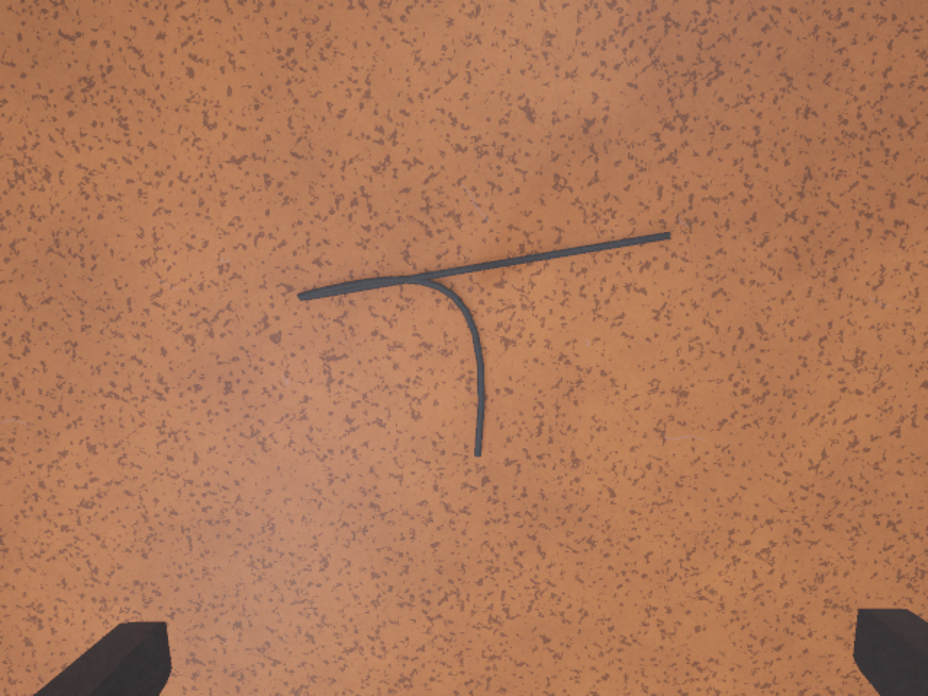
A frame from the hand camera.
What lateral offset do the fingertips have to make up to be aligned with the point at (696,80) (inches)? 3.3 inches to the right
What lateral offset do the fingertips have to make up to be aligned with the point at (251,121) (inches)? 3.7 inches to the left
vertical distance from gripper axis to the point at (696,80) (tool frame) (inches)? 4.9 inches up
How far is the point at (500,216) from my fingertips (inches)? 6.9 inches
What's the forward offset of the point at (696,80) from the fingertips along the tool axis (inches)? 6.2 inches
